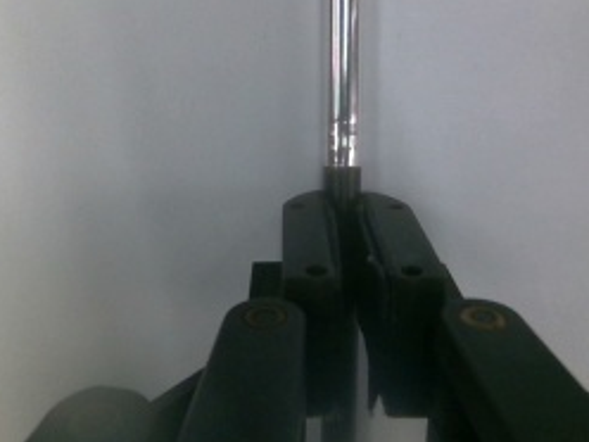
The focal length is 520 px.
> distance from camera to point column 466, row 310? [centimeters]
roughly 6.7 cm
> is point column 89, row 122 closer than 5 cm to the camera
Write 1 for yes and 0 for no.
0
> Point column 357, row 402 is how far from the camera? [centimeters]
roughly 10.2 cm
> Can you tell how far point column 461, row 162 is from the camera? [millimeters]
roughly 105 mm
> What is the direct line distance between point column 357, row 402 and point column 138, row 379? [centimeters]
roughly 5.0 cm
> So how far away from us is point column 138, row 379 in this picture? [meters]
roughly 0.117 m
